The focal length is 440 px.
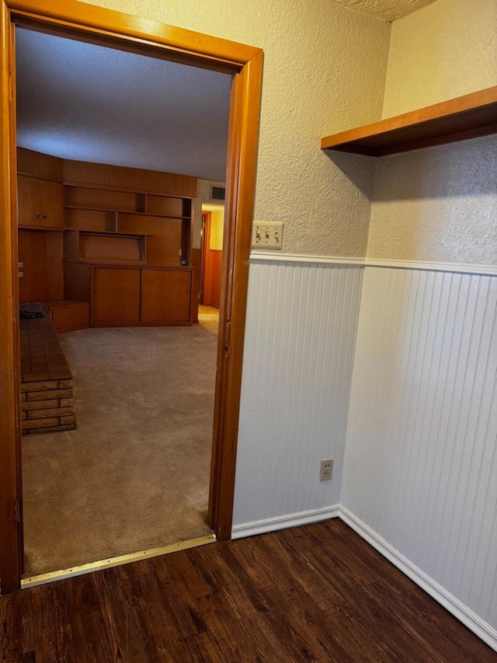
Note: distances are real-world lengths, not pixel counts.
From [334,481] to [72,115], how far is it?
3659 millimetres

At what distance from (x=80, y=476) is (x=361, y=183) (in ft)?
6.84

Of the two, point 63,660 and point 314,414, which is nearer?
point 63,660

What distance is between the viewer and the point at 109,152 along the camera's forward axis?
532 cm

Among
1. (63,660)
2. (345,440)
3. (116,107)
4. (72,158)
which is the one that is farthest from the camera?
(72,158)

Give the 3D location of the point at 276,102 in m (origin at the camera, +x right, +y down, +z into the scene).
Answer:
(0.11, -0.89, 1.72)

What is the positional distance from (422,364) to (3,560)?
1714 millimetres

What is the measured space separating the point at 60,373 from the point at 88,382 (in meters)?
1.12

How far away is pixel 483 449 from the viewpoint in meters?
1.53

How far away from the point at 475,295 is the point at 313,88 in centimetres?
102

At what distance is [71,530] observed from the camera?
6.45 feet

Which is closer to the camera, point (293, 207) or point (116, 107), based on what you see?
point (293, 207)

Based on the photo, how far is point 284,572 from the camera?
1.79 metres

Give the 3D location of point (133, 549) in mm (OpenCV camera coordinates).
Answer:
(-485, 917, 1865)

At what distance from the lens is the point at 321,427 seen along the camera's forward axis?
6.83 ft

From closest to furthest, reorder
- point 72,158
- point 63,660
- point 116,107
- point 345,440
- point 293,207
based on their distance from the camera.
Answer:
point 63,660 < point 293,207 < point 345,440 < point 116,107 < point 72,158

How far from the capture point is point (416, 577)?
177 centimetres

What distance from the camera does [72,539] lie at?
6.25 ft

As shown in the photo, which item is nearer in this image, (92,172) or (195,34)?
(195,34)

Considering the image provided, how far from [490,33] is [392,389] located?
1322 millimetres

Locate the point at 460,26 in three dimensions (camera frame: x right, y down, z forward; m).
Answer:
(0.75, -1.09, 1.58)

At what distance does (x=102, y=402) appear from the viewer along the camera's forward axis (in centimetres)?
356

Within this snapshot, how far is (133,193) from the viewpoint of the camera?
259 inches
